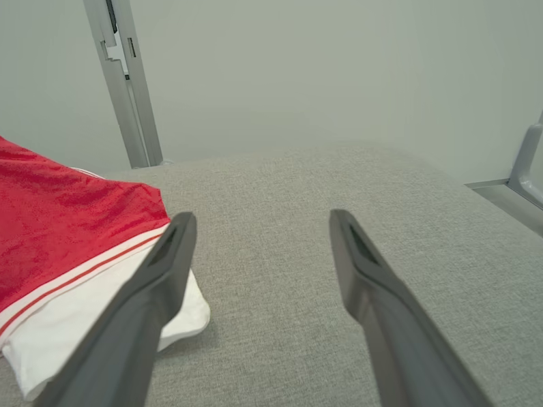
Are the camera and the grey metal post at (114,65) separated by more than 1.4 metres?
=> No.
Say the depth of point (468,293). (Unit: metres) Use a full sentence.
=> The estimated depth of point (468,293) from the camera is 0.259 metres.
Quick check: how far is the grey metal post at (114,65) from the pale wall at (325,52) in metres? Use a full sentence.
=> The vector from the grey metal post at (114,65) to the pale wall at (325,52) has a length of 0.432 metres.
